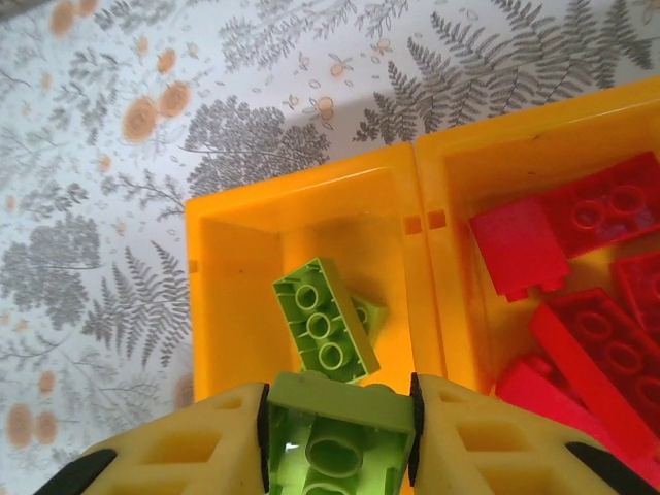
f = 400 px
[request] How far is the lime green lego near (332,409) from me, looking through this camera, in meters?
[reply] 0.081
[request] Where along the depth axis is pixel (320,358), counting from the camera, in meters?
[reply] 0.201
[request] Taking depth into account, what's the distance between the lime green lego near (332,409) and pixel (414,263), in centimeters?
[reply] 8.6
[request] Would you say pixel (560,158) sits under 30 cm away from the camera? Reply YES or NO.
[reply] YES
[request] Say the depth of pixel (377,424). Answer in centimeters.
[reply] 7.9
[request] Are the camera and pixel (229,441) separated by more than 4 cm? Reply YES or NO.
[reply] YES
